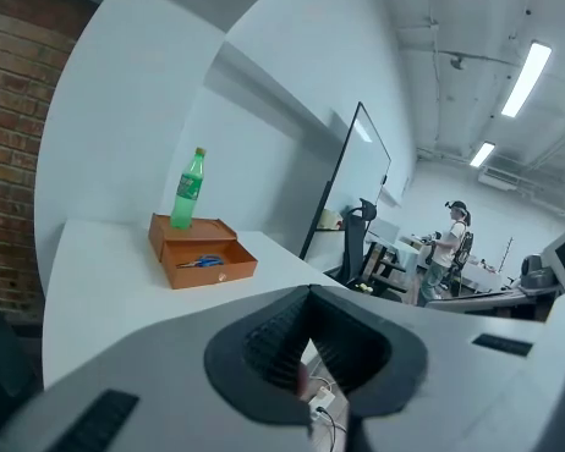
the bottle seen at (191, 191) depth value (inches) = 19.0
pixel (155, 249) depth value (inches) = 18.4
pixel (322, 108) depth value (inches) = 36.3
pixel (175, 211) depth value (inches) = 19.5
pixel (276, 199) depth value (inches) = 47.9
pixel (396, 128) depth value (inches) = 79.0
